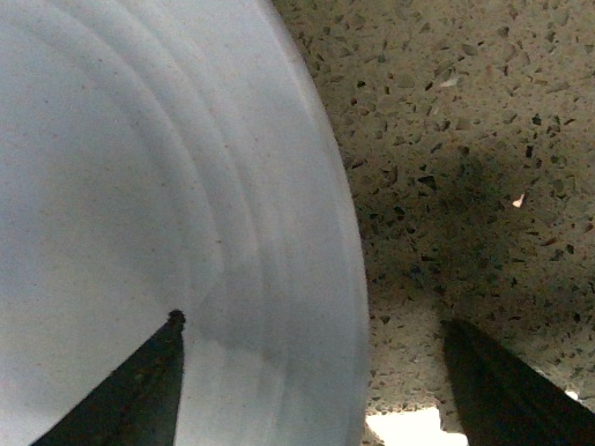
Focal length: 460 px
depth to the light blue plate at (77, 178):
11 cm
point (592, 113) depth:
10 cm
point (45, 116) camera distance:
11 cm
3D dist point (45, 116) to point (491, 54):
10 cm
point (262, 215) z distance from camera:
10 cm
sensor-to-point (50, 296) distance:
11 cm
